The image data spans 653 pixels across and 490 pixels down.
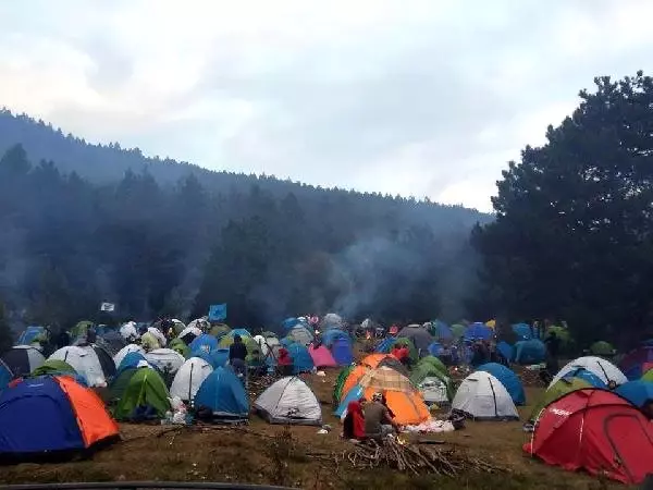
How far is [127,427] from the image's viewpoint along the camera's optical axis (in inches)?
534

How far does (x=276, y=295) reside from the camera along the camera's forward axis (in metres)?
51.5

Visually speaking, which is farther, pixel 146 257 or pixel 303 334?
pixel 146 257

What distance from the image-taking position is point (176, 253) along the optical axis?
5466 cm

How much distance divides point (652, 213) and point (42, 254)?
1983 inches

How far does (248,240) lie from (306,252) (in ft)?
73.6

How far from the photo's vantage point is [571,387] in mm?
13914

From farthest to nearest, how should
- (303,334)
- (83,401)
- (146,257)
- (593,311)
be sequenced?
1. (146,257)
2. (303,334)
3. (593,311)
4. (83,401)

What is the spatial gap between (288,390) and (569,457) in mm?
6517

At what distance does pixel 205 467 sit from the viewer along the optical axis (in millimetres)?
10117

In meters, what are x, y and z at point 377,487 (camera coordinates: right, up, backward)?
(0.77, -3.66, -9.44)

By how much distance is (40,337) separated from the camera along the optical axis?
27844mm

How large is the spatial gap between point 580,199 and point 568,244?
2044 mm

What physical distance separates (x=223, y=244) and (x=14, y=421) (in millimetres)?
38878

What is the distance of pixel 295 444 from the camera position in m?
11.8

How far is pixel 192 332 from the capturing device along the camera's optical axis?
30656 mm

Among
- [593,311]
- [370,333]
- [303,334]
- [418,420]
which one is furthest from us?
[370,333]

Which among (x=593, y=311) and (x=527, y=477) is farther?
(x=593, y=311)

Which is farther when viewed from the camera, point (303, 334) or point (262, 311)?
point (262, 311)

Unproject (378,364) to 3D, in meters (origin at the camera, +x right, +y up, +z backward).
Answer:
(1.47, -3.38, -17.72)

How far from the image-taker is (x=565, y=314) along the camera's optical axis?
2561 cm

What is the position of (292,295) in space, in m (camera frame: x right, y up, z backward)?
(-2.88, -4.25, -52.38)

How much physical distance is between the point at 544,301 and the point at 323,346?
34.0ft
